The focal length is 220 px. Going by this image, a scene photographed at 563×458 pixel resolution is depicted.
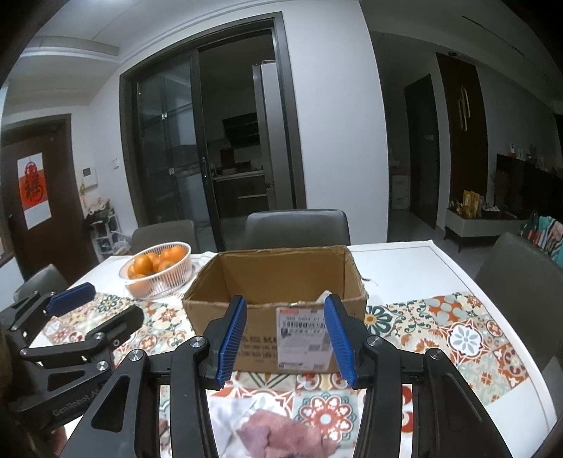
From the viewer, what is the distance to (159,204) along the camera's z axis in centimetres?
174.4

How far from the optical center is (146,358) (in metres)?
0.065

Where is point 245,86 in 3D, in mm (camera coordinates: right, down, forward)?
(-629, -2506, 2788)

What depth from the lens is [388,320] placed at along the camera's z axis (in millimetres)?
366

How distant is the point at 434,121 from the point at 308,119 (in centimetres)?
198.6

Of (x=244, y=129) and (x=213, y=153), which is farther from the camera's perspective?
(x=213, y=153)

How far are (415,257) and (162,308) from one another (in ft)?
2.352

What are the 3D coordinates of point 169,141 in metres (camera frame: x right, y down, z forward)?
(-0.969, -0.849, 1.491)

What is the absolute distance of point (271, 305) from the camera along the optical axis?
0.766 ft

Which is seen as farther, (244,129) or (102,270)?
(244,129)

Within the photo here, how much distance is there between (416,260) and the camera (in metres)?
0.541

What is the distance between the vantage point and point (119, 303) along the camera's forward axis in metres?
0.492

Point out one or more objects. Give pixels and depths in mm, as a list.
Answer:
- open cardboard box (267, 278): 388 mm

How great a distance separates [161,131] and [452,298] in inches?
82.46

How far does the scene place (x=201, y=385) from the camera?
61 mm

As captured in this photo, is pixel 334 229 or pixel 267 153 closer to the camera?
pixel 334 229

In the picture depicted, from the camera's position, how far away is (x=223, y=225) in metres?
3.356

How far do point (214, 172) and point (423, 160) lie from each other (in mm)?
3385
